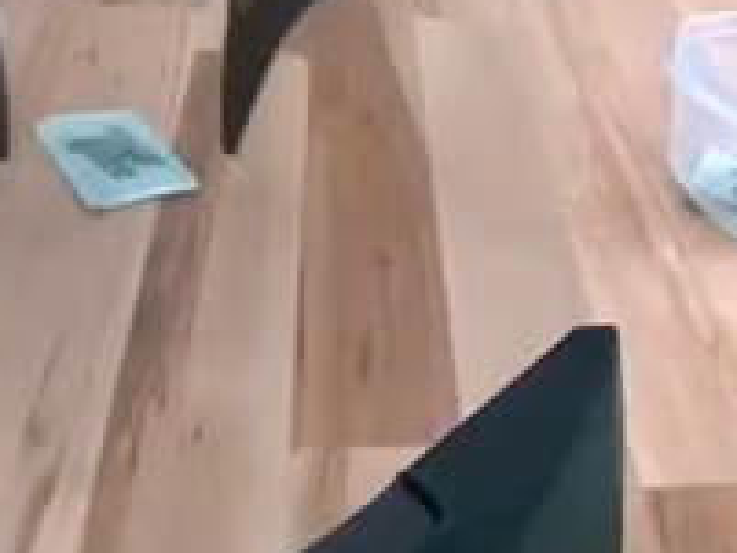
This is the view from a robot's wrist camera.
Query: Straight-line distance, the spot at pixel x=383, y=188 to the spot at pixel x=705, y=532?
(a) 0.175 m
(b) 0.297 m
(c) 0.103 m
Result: (a) 0.175 m
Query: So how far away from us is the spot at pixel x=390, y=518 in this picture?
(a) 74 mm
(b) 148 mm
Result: (a) 74 mm
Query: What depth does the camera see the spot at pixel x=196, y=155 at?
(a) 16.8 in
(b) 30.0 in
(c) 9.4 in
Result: (a) 16.8 in
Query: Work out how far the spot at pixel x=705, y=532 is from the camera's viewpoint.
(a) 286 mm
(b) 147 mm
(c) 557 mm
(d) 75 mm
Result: (a) 286 mm
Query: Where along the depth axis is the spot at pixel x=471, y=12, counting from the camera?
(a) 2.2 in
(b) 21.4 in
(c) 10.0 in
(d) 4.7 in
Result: (b) 21.4 in
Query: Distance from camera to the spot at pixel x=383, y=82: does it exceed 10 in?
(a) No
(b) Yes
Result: (b) Yes
